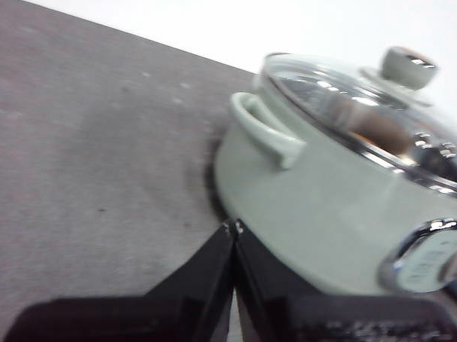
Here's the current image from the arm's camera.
| left or right from the jaws to the knob | Right |
| remaining stroke from the fingertips to the knob | 176 millimeters |
| the knob vertical misalignment, end effector frame | Up 45 millimeters |
